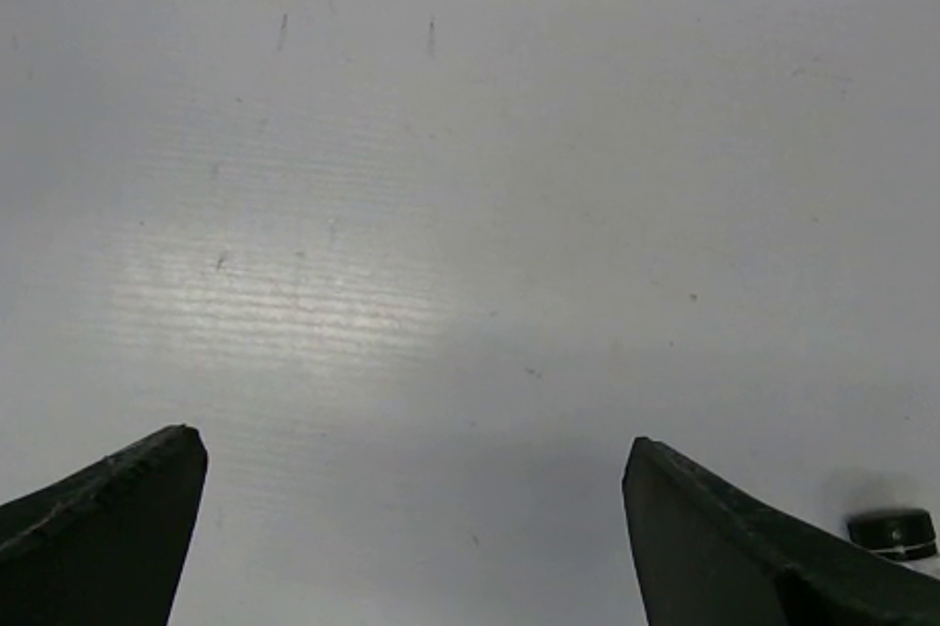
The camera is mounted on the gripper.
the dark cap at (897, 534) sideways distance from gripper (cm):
19.0 right
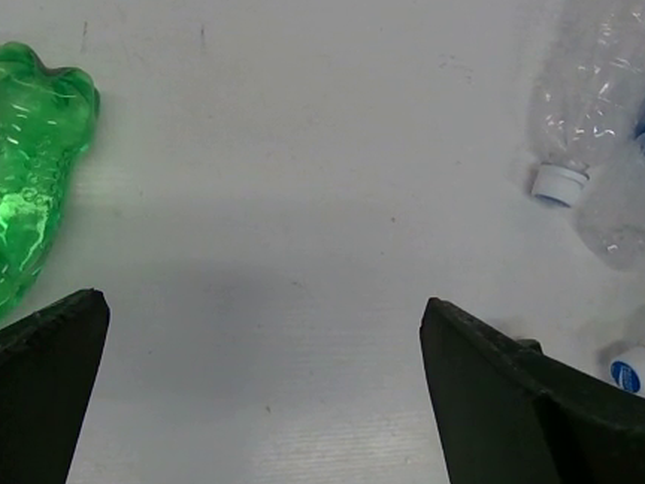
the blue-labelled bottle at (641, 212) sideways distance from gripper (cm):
27.3 right
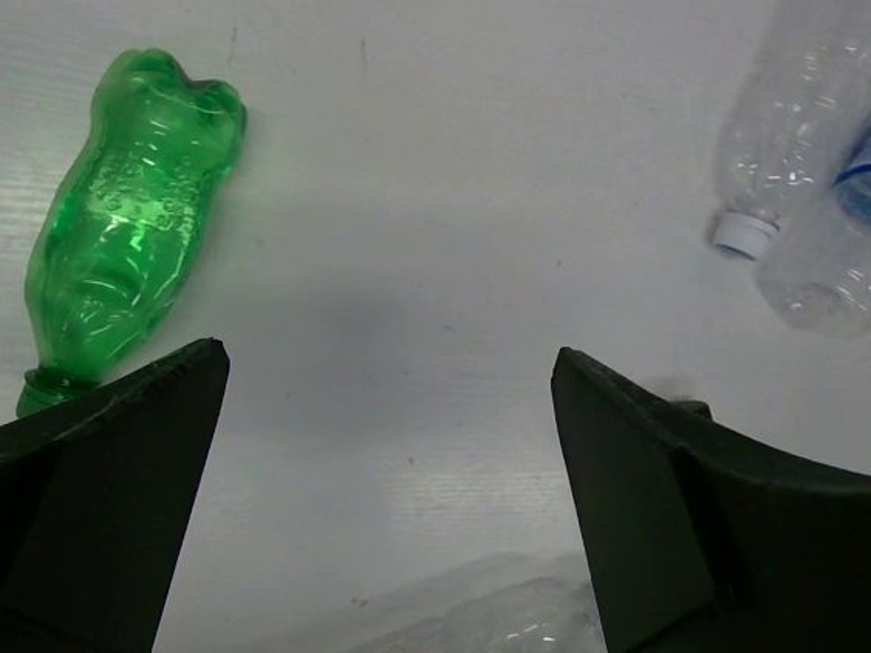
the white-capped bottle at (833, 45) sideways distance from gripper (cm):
28.9 right
